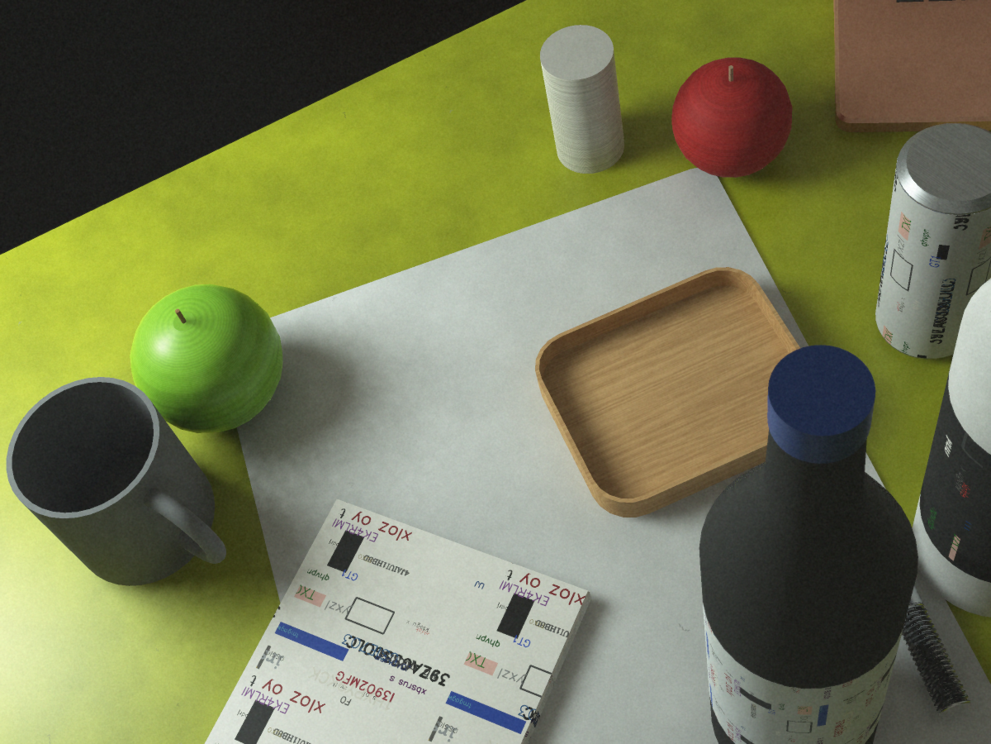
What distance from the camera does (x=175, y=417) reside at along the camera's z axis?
74.1 cm

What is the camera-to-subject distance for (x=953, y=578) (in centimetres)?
64.7

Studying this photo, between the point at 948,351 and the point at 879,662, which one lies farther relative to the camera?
the point at 948,351

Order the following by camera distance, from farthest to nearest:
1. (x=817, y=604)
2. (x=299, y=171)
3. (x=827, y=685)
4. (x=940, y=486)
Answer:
(x=299, y=171)
(x=940, y=486)
(x=827, y=685)
(x=817, y=604)

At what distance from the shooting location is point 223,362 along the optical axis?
72.7cm

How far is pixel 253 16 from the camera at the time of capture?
2.33 m

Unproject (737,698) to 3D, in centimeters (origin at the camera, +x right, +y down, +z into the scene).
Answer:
(9.6, 12.9, 55.2)

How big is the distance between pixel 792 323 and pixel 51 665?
0.43 metres

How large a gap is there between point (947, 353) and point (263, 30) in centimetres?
178.5

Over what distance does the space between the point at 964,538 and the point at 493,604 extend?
0.23 meters

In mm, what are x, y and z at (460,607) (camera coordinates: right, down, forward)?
(-18, 117, 696)

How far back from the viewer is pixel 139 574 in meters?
0.73

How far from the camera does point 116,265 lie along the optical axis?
85.8 cm

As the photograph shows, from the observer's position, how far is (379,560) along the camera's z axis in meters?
0.72

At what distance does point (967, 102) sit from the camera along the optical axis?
0.81 metres

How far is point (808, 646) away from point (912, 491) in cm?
25.2

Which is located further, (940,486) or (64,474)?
(64,474)
